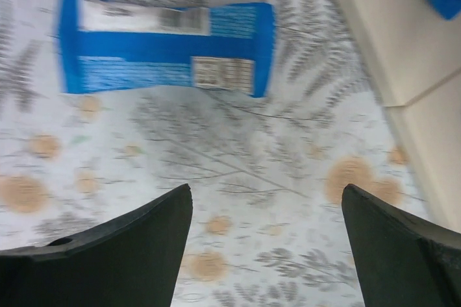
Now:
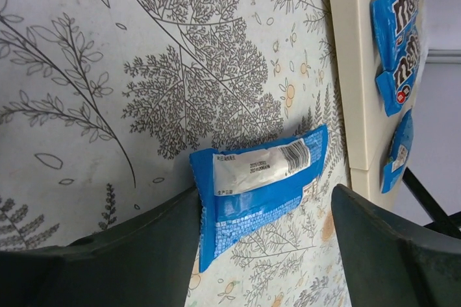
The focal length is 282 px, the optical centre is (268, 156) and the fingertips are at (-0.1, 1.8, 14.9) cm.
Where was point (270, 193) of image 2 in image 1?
[132, 42]
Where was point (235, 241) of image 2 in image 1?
[104, 83]
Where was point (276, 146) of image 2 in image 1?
[164, 8]
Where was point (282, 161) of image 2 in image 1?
[151, 16]
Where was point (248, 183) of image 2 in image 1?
[104, 25]
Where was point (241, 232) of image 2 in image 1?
[104, 73]
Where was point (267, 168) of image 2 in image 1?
[127, 16]
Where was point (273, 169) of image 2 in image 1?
[135, 19]
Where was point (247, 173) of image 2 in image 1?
[103, 15]
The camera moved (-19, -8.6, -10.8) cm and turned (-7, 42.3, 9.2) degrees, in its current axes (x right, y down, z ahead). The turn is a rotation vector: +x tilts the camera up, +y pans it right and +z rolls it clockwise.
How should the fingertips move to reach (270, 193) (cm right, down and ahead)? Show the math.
Same point in image 1: (132, 42)
Lens distortion: small
Without the rotation = (132, 42) rotated by (7, -42.3, -9.2) degrees = (-599, -135)
Disparity in x = -599 − 270 = -869 px
Pixels from centre = -599 − 268 = -867 px
Depth = (focal length × move right − pixels from centre × move ahead) ÷ disparity = (282 × (-19) − (-867) × (-10.8)) ÷ (-869) = (-5358 − 9363.6) ÷ (-869) = -14721.6 ÷ (-869) = 16.9 cm
Right of the camera = (x − centre x) × depth ÷ focal length = (270 − 268) × 16.9 ÷ 282 = 0.1 cm
Down from the camera = (y − centre y) × depth ÷ focal length = (193 − 156) × 16.9 ÷ 282 = 2.2 cm
From the fingertips = (right, down, depth) − fingertips = (0.1, 2.2, 16.9) − (-0.1, 1.8, 14.9) = (0.2, 0.4, 2.0) cm
Between the fingers? maybe
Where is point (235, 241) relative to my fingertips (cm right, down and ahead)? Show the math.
Same point in image 1: (104, 83)
Lens distortion: small
Without the rotation = (104, 83) rotated by (7, -42.3, -9.2) degrees = (-768, -26)
Disparity in x = -768 − 235 = -1003 px
Pixels from centre = -768 − 268 = -1036 px
Depth = (focal length × move right − pixels from centre × move ahead) ÷ disparity = (282 × (-19) − (-1036) × (-10.8)) ÷ (-1003) = (-5358 − 11188.8) ÷ (-1003) = -16546.8 ÷ (-1003) = 16.5 cm
Right of the camera = (x − centre x) × depth ÷ focal length = (235 − 268) × 16.5 ÷ 282 = -1.9 cm
Down from the camera = (y − centre y) × depth ÷ focal length = (241 − 156) × 16.5 ÷ 282 = 5.0 cm
From the fingertips = (right, down, depth) − fingertips = (-1.9, 5.0, 16.5) − (-0.1, 1.8, 14.9) = (-1.8, 3.2, 1.6) cm
Between the fingers? no
